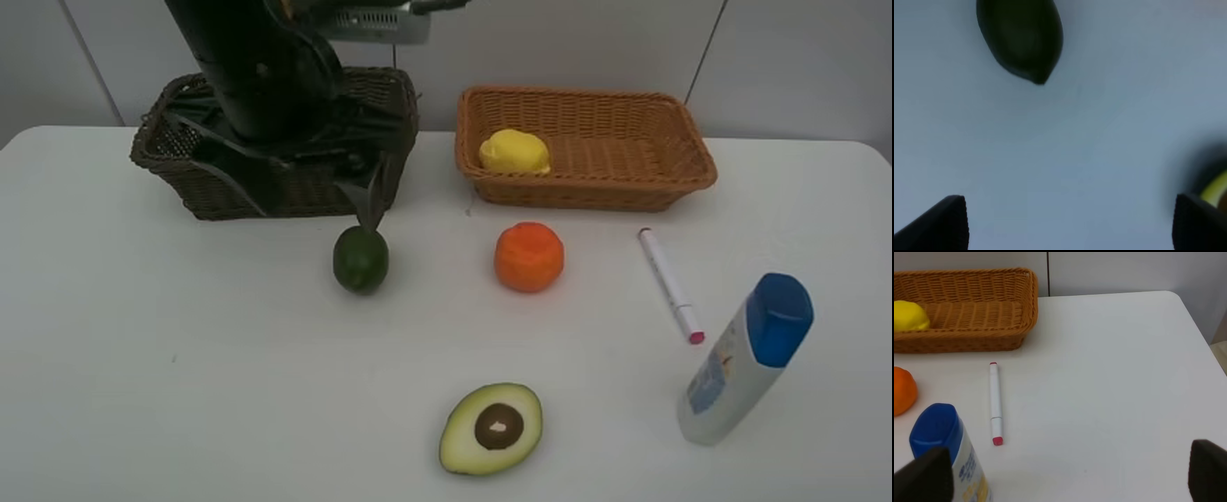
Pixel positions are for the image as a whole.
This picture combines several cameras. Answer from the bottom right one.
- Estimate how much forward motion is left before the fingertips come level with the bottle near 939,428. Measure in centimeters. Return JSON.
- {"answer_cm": 11.9}
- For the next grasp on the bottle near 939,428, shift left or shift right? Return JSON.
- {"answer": "left"}
